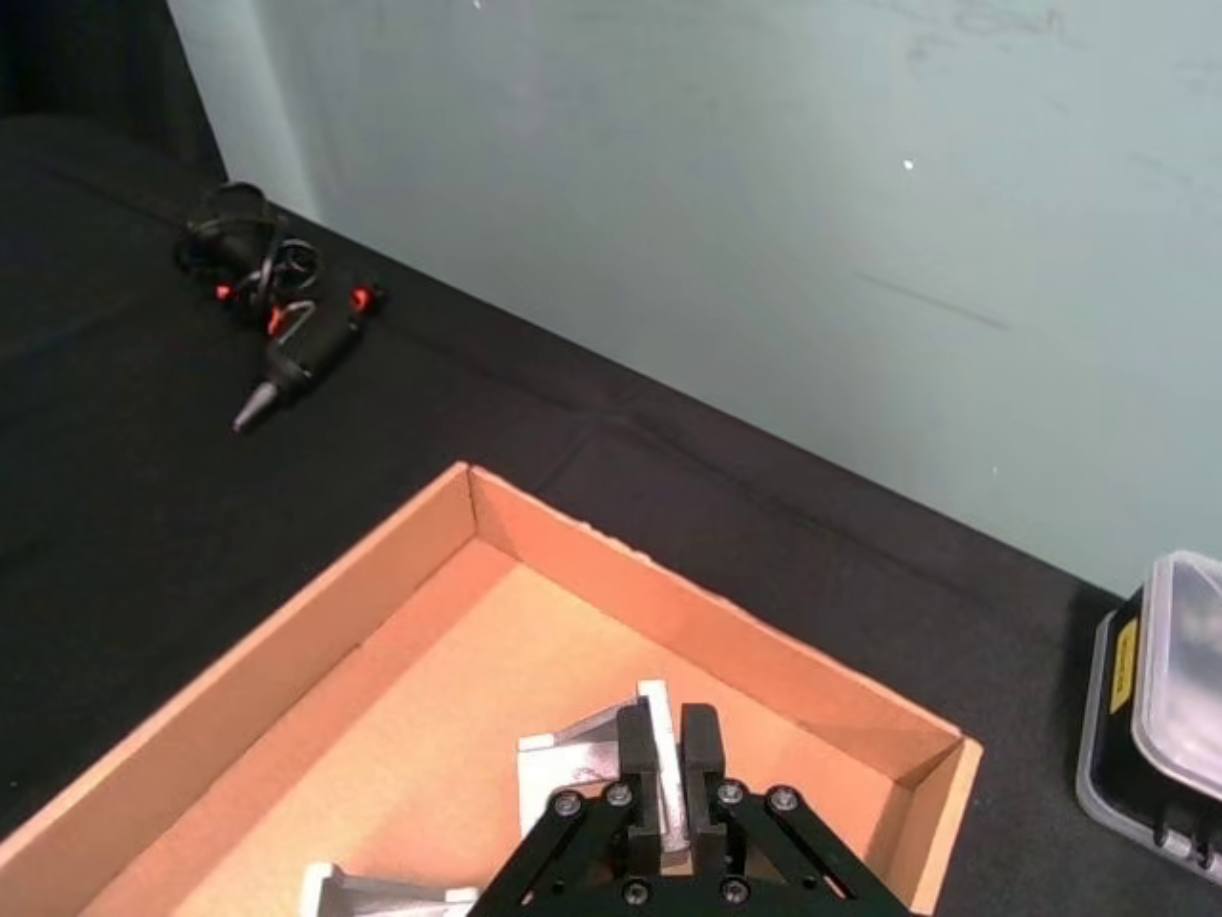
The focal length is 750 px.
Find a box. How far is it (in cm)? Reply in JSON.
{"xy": [1152, 744], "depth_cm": 21.6}
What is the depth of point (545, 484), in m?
0.34
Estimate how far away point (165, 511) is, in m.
0.31
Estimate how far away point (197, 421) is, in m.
0.35
